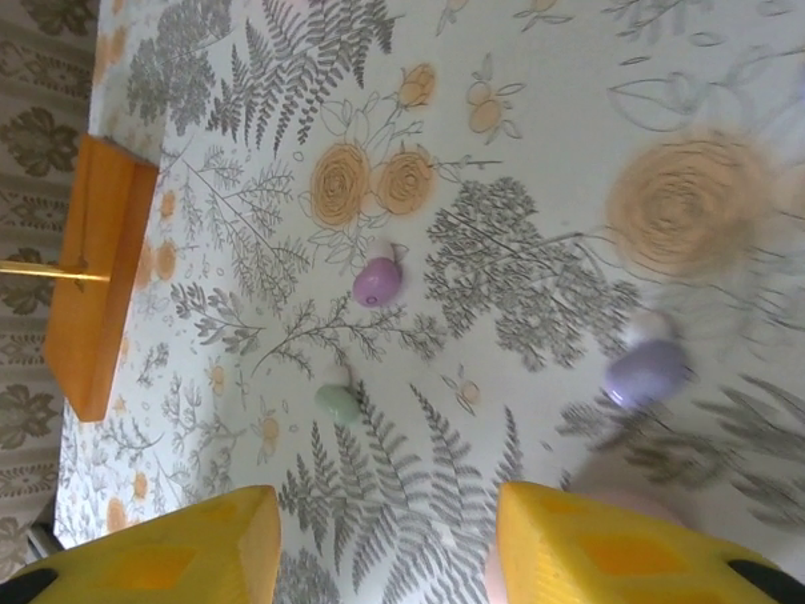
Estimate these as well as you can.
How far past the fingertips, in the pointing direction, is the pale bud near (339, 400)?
~0.117 m

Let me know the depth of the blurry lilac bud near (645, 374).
~0.140 m

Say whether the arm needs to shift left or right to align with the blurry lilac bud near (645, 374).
right

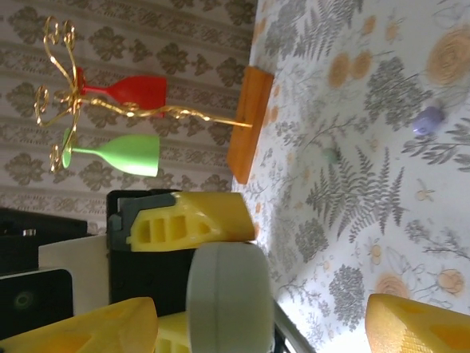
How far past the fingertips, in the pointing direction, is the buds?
~0.158 m

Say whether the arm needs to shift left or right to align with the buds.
right

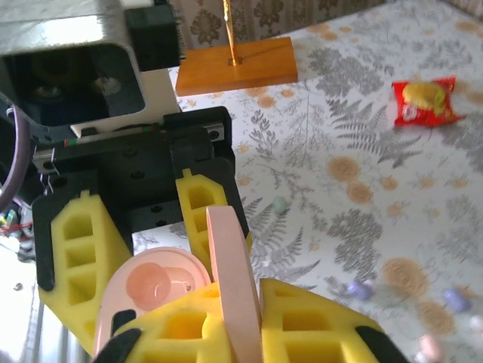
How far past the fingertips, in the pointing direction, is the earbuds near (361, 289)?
~0.142 m

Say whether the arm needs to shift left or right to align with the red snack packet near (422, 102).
right

